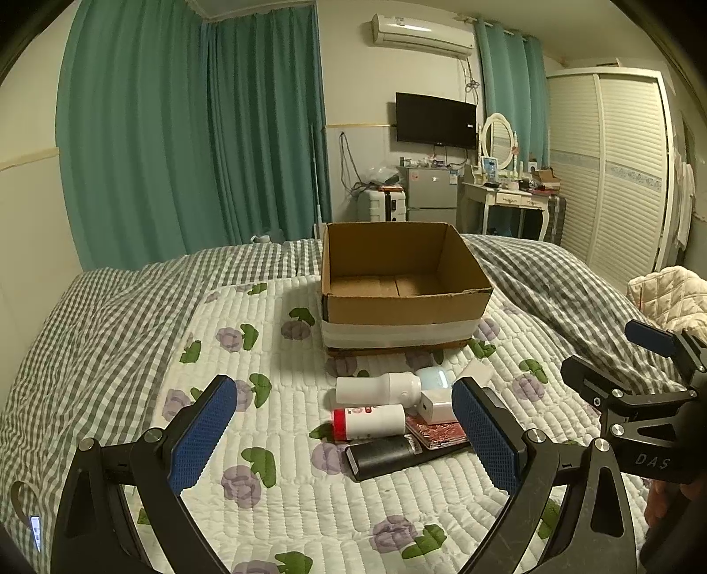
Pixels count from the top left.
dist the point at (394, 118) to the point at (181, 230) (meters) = 1.8
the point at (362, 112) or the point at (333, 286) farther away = point at (362, 112)
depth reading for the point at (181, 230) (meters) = 1.4
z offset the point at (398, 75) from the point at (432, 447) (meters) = 1.4
